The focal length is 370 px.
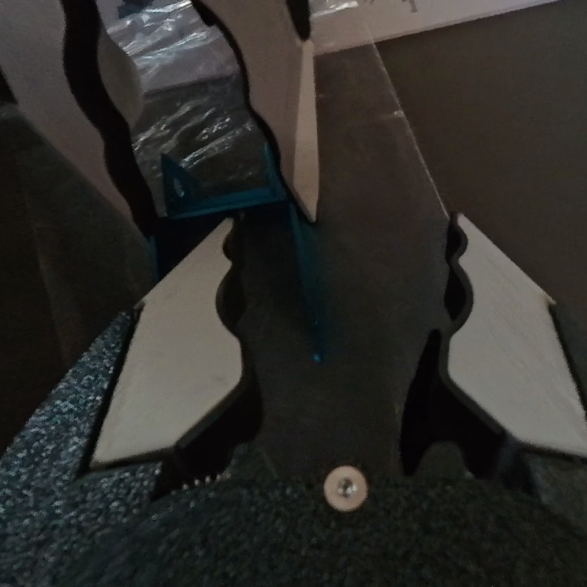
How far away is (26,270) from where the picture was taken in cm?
18.6

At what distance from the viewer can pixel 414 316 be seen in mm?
149

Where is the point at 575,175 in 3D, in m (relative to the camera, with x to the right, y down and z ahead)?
(0.121, -0.051, 0.136)

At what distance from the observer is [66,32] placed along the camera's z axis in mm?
106

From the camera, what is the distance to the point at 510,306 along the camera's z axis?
8.3cm

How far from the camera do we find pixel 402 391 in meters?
0.15

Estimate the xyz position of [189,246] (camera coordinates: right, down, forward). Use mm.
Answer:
(-42, -22, 165)

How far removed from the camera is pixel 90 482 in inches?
2.58

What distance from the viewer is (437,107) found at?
0.15 meters

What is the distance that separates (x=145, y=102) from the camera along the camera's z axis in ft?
0.58

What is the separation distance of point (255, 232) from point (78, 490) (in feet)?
0.38

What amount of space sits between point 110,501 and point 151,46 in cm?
19.4

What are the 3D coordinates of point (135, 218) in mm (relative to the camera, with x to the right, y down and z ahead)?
(-54, -28, 139)

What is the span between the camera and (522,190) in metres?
0.14

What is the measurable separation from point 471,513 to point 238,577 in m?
0.03
